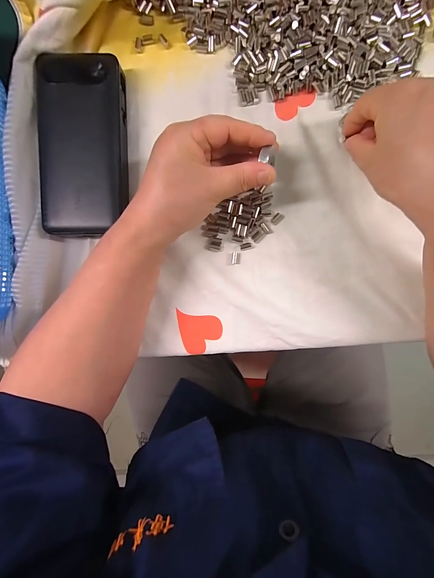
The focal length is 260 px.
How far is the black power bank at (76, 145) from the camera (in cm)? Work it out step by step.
Edges: (79, 54), (85, 237)
Real size: about 16.7 cm
Size in pixels = sqrt((85 - 79)^2 + (237 - 54)^2) = 183 px
Depth = focal length * real size / size in pixels = 260 * 16.7 / 183 = 23.7 cm
